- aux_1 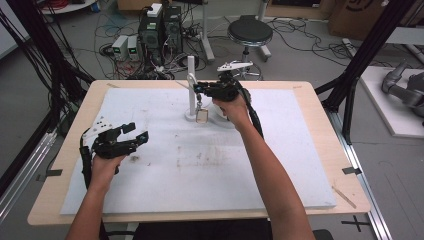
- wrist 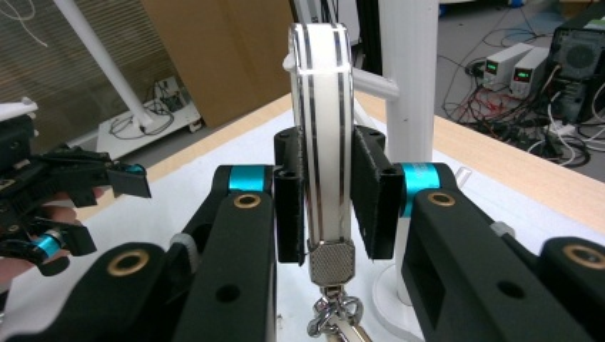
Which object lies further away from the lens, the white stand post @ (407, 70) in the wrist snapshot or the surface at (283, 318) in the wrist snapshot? The surface at (283, 318) in the wrist snapshot.
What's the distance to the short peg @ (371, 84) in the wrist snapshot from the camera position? 0.127 m.
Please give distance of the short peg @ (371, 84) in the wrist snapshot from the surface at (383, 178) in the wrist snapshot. 0.060 m.
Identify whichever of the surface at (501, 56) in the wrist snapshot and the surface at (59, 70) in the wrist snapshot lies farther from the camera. The surface at (59, 70) in the wrist snapshot.
